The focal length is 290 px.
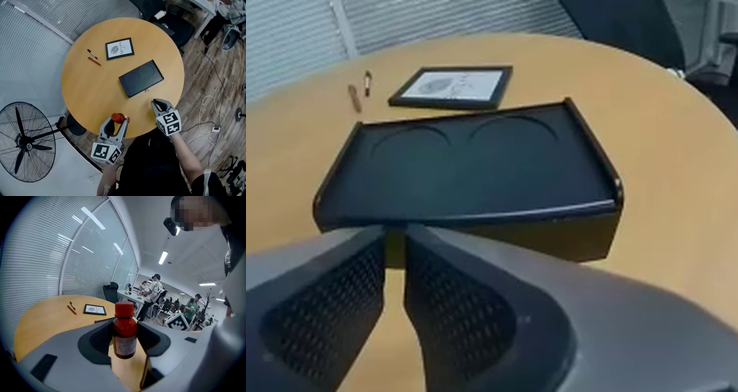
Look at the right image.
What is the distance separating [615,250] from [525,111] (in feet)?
0.524

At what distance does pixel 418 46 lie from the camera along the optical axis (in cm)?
71.6

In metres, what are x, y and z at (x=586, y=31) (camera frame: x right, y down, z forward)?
(0.340, -0.505, 0.868)

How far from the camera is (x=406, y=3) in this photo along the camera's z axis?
760mm

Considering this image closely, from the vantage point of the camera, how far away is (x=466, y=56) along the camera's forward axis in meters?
0.621

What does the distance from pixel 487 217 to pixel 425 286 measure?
124 millimetres

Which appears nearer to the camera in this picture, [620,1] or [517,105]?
[517,105]

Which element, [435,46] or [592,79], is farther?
[435,46]

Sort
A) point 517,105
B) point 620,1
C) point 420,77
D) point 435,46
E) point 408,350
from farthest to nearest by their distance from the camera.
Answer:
point 620,1, point 435,46, point 420,77, point 517,105, point 408,350

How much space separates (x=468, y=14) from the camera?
88.6 cm

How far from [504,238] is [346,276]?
161mm

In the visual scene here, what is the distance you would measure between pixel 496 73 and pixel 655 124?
0.281 m

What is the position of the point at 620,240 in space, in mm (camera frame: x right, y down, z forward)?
(116, 44, 282)

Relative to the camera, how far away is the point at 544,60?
0.561 m

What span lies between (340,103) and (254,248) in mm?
357

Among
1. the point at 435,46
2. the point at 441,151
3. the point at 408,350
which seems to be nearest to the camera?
the point at 408,350

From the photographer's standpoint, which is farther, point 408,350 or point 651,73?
point 651,73

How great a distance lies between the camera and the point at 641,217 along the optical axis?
0.967 feet

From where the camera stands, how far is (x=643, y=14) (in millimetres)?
911

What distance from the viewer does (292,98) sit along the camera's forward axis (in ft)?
1.827

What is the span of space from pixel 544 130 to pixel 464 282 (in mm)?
229

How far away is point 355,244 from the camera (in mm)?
93

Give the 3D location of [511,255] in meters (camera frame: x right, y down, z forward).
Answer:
(0.006, 0.018, 0.093)
